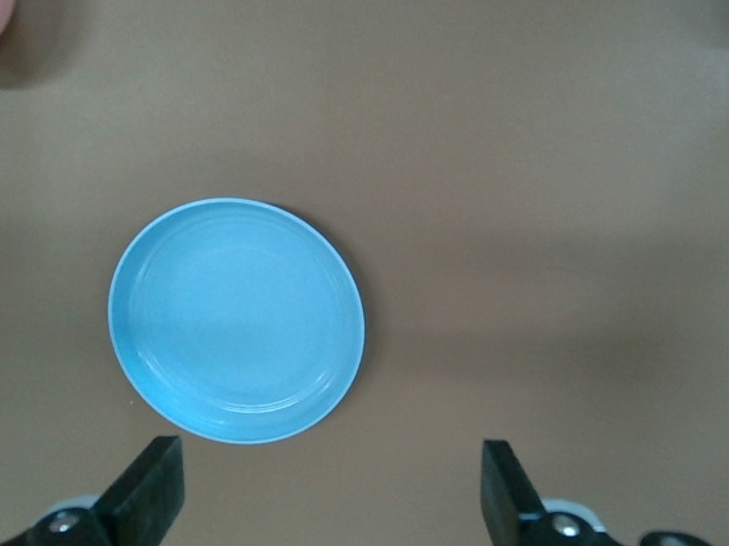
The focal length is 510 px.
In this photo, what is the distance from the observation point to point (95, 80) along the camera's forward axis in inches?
14.82

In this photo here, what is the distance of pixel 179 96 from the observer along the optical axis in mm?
377

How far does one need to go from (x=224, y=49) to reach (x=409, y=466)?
1.198 ft

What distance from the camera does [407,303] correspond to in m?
0.405

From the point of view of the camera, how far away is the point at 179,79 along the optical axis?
0.373 metres

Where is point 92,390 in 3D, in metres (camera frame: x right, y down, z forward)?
(-0.233, 0.100, 0.437)

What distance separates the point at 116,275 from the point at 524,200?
31.5cm

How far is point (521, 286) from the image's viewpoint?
39.7 cm

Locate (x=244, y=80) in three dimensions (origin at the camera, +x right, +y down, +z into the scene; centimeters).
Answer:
(-8.8, -14.1, 37.1)

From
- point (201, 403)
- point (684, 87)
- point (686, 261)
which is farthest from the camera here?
point (201, 403)

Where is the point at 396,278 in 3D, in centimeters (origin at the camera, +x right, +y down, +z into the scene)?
(2.5, 0.4, 40.1)

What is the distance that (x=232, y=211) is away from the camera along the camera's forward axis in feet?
1.261

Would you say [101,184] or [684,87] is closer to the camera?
[684,87]

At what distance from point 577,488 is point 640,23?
1.221ft

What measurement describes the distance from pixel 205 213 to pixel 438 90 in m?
0.196

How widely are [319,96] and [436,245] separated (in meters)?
0.141

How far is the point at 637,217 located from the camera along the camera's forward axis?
38.1 centimetres

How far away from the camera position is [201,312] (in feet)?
1.359

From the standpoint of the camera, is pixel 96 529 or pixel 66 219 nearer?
pixel 96 529

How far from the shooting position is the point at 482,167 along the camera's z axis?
0.378 meters

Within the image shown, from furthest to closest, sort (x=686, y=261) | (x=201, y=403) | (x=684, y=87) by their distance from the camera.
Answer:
(x=201, y=403)
(x=686, y=261)
(x=684, y=87)

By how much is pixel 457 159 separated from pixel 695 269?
0.670 ft
